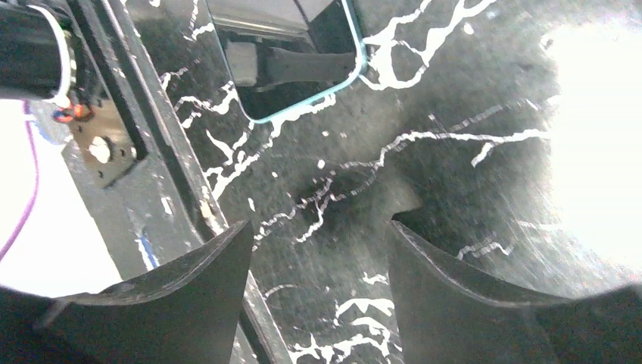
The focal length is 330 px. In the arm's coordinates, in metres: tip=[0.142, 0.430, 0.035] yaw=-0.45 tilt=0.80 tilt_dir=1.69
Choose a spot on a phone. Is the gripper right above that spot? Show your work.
Phone: at (293, 47)
Going straight down, the gripper lands at: (336, 217)
Gap right in the picture ≈ -0.020 m
Gap up in the picture ≈ 0.081 m
Picture right, in the arm's axes = (cos(yaw), sin(yaw)) = (cos(-0.45), sin(-0.45)) = (0.900, -0.435)
Picture up, in the arm's axes = (-sin(yaw), cos(yaw)) = (0.435, 0.900)
Move = gap right × picture right + gap up × picture up = -0.020 × (0.900, -0.435) + 0.081 × (0.435, 0.900) = (0.017, 0.082) m
Goal = tip + move = (0.142, 0.430) + (0.017, 0.082) = (0.159, 0.512) m
Length of the move = √(0.017² + 0.082²) = 0.084 m
Lined up (within 0.02 m)? 0.084 ≥ 0.02, so no
